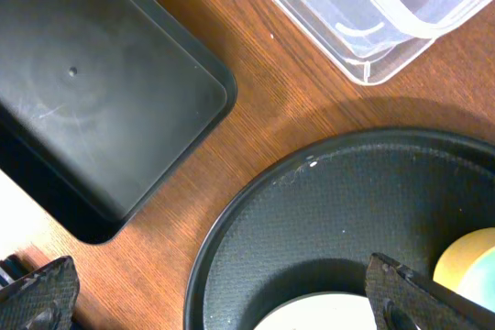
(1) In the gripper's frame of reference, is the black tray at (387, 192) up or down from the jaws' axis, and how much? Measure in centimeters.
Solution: Down 6.6 cm.
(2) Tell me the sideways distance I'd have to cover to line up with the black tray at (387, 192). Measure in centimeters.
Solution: Right 14.6 cm.
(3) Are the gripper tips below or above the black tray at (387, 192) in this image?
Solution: Below.
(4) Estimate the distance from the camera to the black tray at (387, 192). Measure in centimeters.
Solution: Approx. 26.6 cm.
